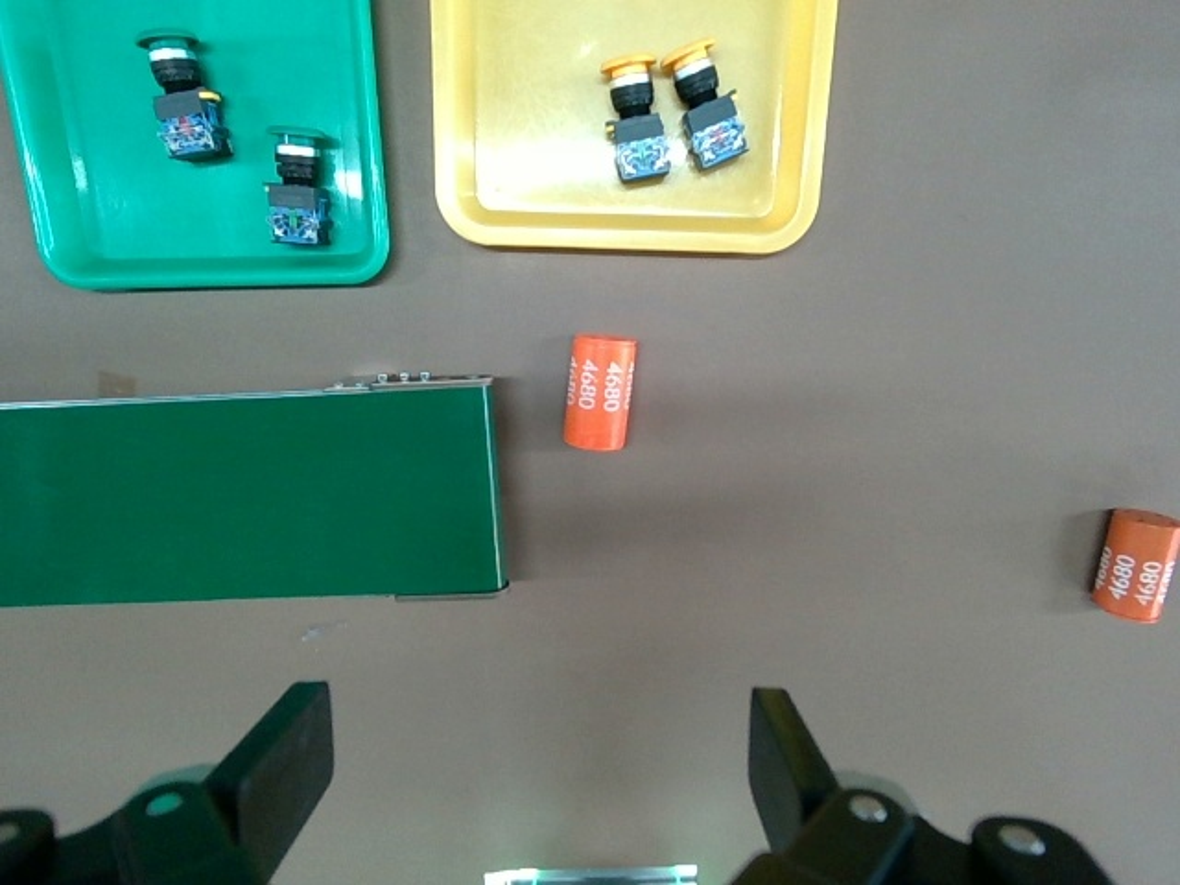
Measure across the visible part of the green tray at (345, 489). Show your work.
Physical size ~ 14.8 cm
Edges: (243, 395), (253, 596)
Size in the image = sqrt((253 - 243)**2 + (596 - 395)**2) = 201 px
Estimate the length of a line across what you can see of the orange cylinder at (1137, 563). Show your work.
Physical size ~ 8.3 cm
Edges: (1123, 616), (1151, 512)
Size in the image = sqrt((1151 - 1123)**2 + (616 - 512)**2) = 108 px
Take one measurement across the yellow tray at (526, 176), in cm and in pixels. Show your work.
Physical size ~ 26.5 cm
Edges: (436, 127), (825, 127)
Size in the image = 825 - 436 = 389 px
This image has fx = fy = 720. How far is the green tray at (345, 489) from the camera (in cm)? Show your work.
Depth = focal length * physical size / size in the image = 720 * 14.8 / 201 = 53.0 cm
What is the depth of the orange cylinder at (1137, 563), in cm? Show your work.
Depth = focal length * physical size / size in the image = 720 * 8.3 / 108 = 55.3 cm
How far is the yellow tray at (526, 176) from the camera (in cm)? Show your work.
Depth = focal length * physical size / size in the image = 720 * 26.5 / 389 = 49.0 cm
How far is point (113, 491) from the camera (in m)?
0.501
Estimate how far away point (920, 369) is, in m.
0.545
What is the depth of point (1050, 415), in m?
0.553
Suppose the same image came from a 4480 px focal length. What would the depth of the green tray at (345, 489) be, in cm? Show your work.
Depth = focal length * physical size / size in the image = 4480 * 14.8 / 201 = 329.9 cm
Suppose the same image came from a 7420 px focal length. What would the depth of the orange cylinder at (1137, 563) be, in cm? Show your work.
Depth = focal length * physical size / size in the image = 7420 * 8.3 / 108 = 570.2 cm
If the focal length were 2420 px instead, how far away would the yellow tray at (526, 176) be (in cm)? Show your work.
Depth = focal length * physical size / size in the image = 2420 * 26.5 / 389 = 164.9 cm
